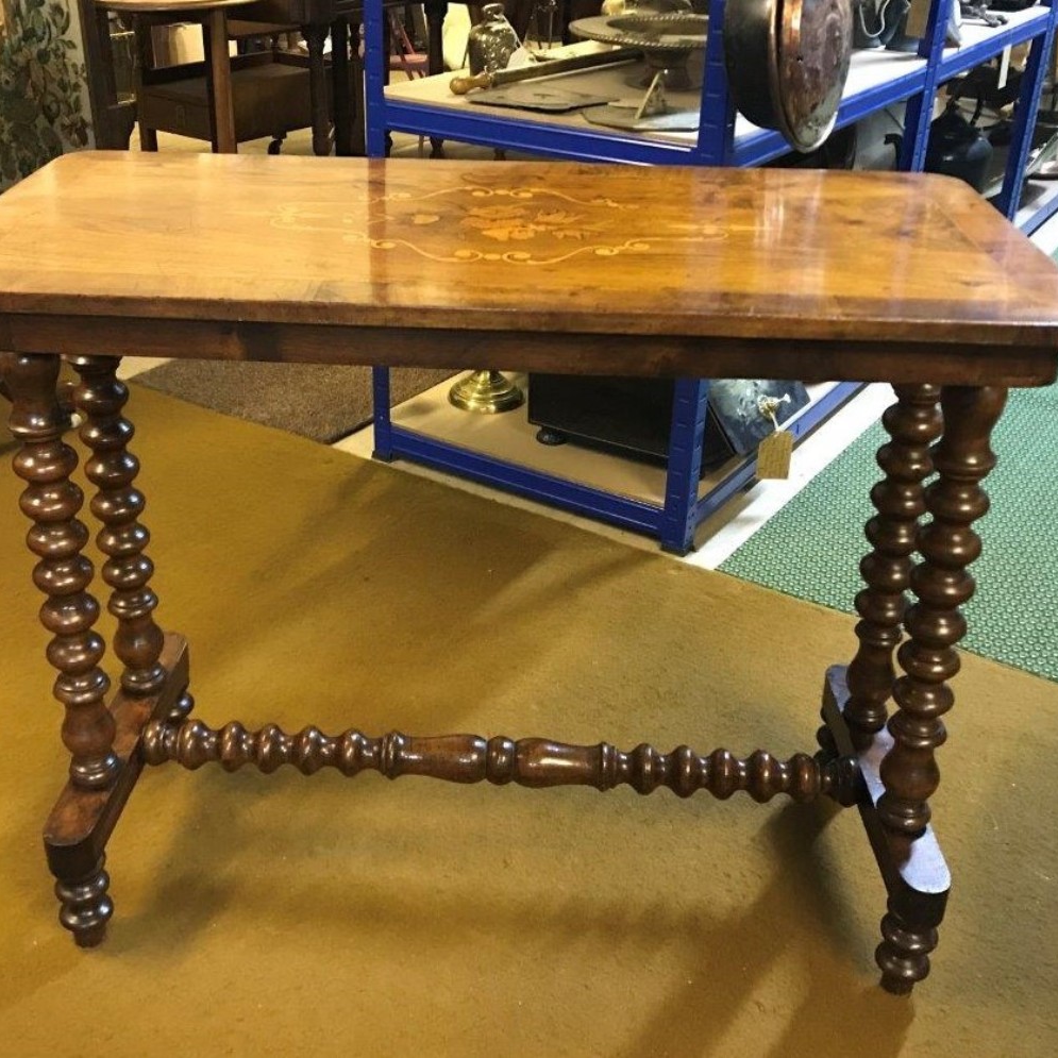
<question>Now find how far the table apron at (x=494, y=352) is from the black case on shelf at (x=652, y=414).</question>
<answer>Roughly 0.98 metres.</answer>
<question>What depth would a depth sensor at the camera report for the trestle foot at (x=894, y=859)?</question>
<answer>It's about 1.58 metres away.</answer>
